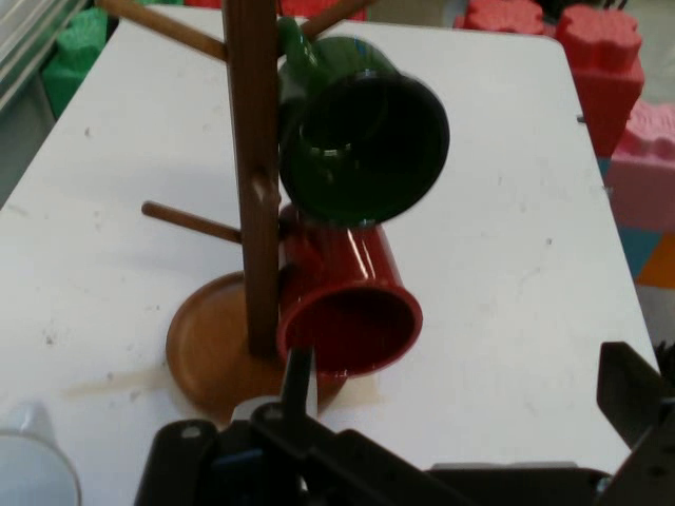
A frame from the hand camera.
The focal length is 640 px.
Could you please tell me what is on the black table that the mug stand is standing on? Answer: The table is white, not black.
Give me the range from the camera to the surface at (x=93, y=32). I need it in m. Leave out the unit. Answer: 0.932
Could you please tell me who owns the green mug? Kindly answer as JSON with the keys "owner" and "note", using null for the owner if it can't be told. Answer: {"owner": null, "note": "The photo doesn't show who owns the green mug."}
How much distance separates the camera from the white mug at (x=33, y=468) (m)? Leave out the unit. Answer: 0.377
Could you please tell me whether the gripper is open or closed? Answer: The gripper is open.
